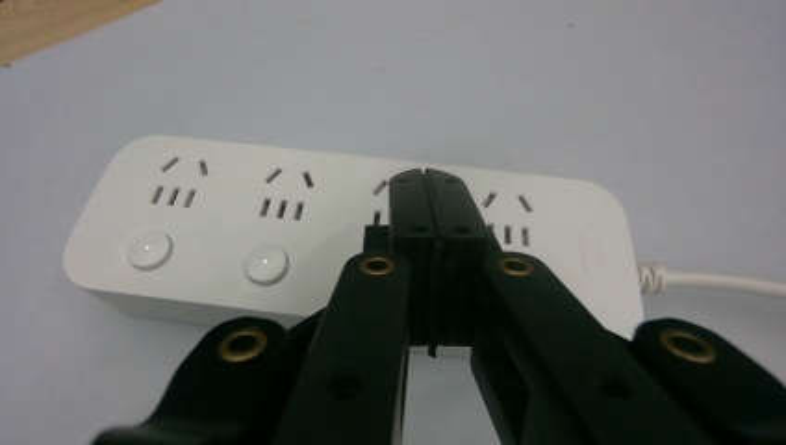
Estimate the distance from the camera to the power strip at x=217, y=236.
about 14.4 cm
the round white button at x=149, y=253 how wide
about 1.5 cm
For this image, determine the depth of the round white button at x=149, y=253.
about 13.8 cm
